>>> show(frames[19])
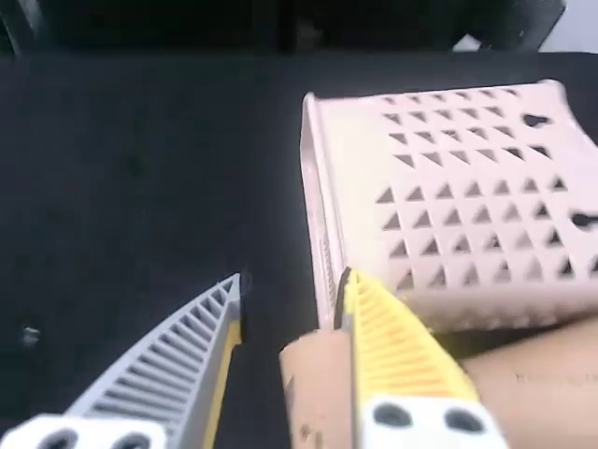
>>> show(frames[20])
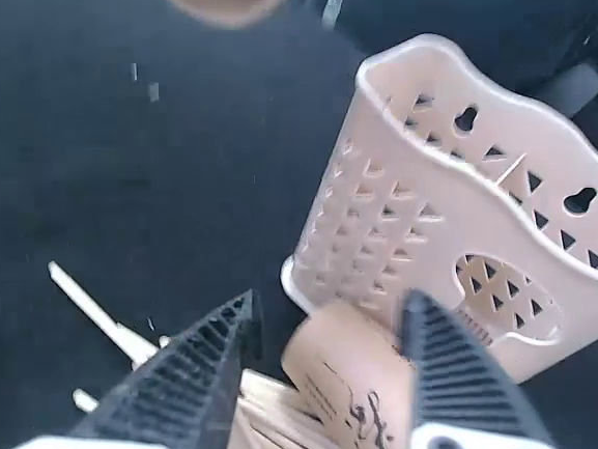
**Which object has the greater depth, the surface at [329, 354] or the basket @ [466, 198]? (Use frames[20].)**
surface at [329, 354]

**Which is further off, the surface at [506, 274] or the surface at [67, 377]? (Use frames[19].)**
surface at [67, 377]

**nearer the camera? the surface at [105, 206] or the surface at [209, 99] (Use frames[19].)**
surface at [105, 206]

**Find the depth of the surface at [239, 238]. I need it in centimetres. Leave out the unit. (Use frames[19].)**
28

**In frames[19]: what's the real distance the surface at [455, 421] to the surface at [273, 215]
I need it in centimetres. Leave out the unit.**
22

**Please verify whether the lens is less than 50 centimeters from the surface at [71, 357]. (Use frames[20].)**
Yes.

